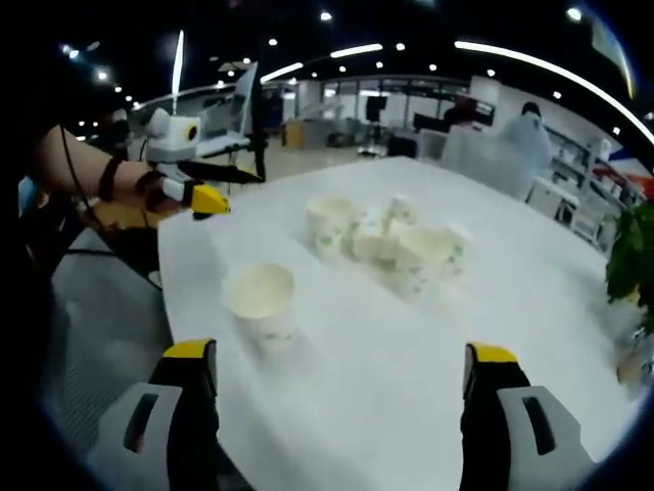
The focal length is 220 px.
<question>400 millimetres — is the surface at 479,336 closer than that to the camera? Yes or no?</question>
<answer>Yes</answer>
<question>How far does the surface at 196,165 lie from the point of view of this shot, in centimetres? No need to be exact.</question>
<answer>26 centimetres</answer>
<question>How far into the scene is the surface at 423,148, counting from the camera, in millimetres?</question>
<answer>1857 millimetres</answer>
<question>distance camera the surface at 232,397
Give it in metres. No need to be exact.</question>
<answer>0.16 metres</answer>
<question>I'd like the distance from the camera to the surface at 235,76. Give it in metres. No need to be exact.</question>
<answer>4.04 metres</answer>
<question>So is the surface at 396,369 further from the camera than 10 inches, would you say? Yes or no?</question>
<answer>No</answer>
